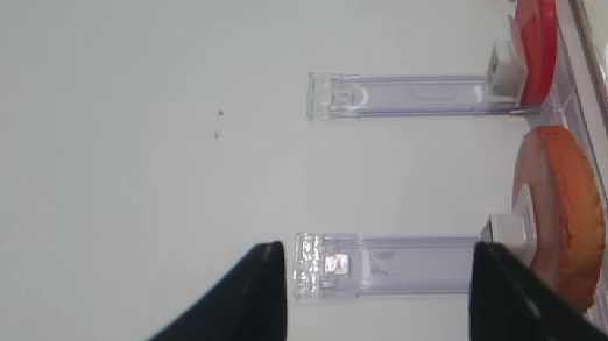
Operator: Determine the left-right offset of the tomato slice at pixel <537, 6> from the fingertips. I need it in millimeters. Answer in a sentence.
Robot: The horizontal offset in the image from the tool tip to the tomato slice at pixel <537, 6> is 99 mm right.
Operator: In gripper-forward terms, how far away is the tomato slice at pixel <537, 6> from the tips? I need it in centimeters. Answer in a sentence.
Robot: Counting only the direction the gripper points, the tomato slice at pixel <537, 6> is ahead of the jaw tips by 24.4 cm.
